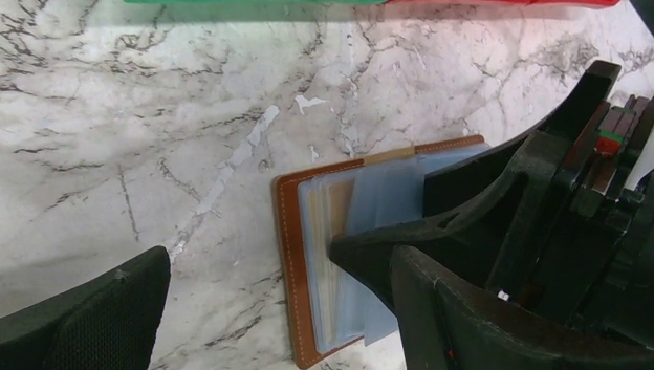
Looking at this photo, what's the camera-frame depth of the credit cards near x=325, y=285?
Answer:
In this image, the depth of the credit cards near x=325, y=285 is roughly 9.4 inches.
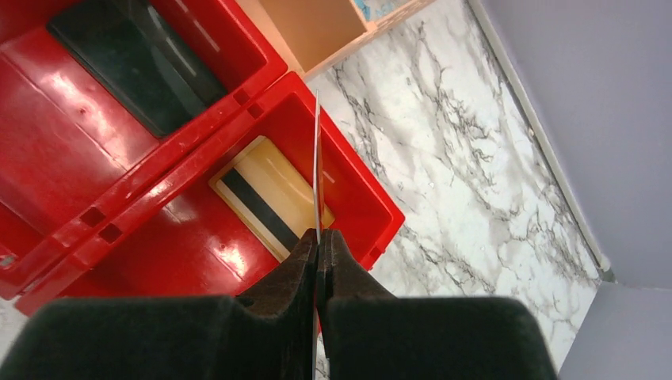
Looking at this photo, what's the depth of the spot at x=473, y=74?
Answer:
In this image, the depth of the spot at x=473, y=74 is roughly 15.4 inches.
